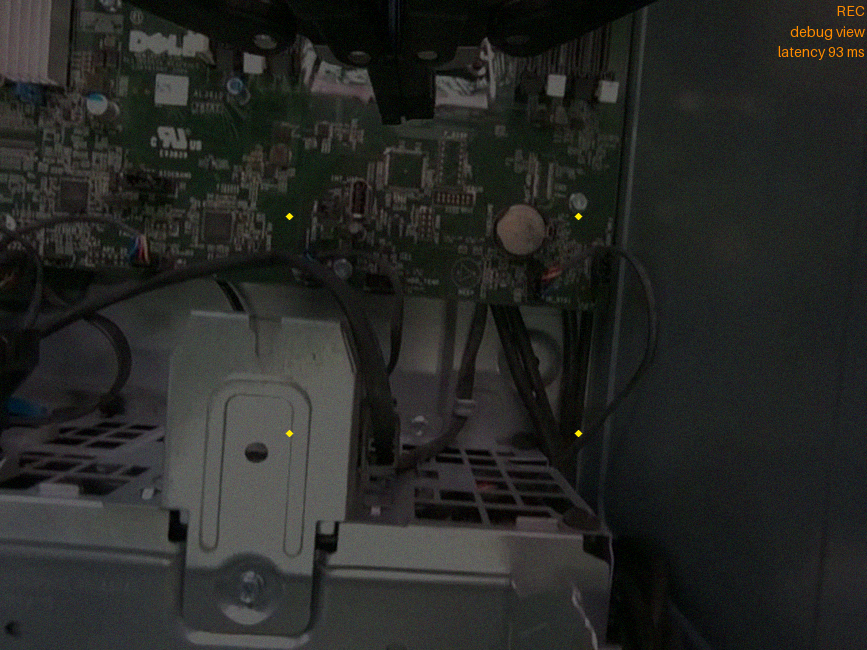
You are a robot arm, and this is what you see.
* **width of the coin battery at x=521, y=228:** 22 mm
